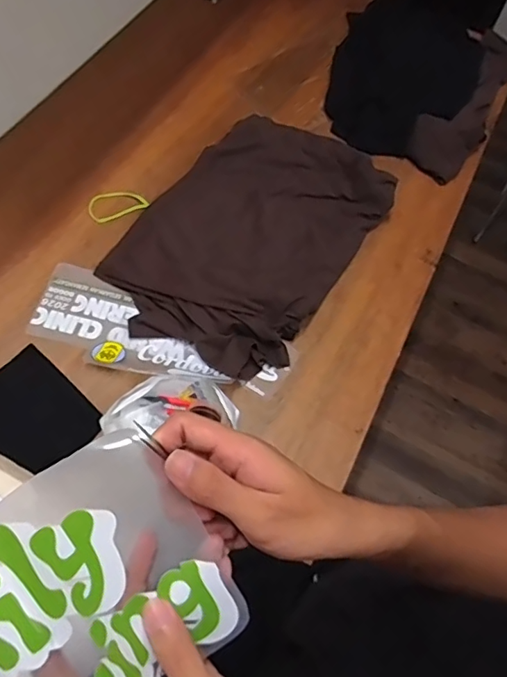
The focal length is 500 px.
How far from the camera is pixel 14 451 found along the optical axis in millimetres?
730

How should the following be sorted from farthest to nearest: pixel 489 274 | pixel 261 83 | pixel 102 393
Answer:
pixel 489 274 → pixel 261 83 → pixel 102 393

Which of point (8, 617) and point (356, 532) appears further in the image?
point (356, 532)

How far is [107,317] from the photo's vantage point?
2.859 ft

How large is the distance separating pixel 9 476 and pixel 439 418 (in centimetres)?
146.4

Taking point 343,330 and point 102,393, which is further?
point 343,330

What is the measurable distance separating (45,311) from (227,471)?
0.686 meters

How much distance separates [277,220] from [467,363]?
3.781 ft

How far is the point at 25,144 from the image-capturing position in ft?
3.383

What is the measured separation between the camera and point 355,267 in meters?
0.972

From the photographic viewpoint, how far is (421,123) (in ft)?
3.505

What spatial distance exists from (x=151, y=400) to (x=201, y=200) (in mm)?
407

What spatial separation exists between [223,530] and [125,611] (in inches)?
2.61

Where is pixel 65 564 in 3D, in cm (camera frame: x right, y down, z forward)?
(-9.2, 11.1, 24.8)

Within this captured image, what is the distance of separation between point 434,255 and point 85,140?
75.8 cm

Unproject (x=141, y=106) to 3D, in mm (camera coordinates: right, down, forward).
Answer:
(-251, -518, 1127)

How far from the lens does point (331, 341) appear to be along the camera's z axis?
0.897m

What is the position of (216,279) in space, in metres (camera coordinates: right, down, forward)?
(-0.064, -0.101, 0.865)

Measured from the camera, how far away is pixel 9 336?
0.850 meters

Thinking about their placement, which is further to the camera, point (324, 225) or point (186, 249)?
point (324, 225)

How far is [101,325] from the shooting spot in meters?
0.865

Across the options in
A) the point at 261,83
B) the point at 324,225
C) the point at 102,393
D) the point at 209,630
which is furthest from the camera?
the point at 261,83

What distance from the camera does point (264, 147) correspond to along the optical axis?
105.0 centimetres
